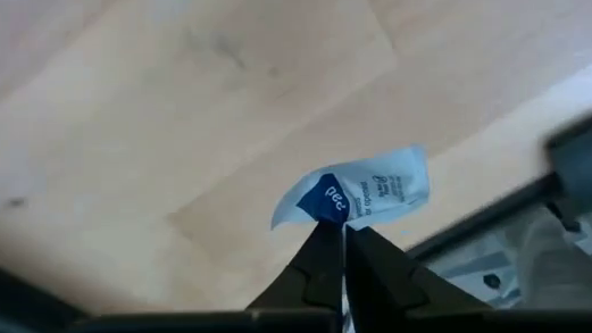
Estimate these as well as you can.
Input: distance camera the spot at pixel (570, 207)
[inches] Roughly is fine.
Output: 7 in.
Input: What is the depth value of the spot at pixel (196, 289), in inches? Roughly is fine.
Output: 7 in.
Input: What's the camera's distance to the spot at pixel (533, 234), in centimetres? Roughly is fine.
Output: 19 cm.
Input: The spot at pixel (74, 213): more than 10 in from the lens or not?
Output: No.
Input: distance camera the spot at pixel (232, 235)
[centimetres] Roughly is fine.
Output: 16 cm.
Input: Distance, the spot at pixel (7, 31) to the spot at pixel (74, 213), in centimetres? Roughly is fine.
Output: 7 cm.
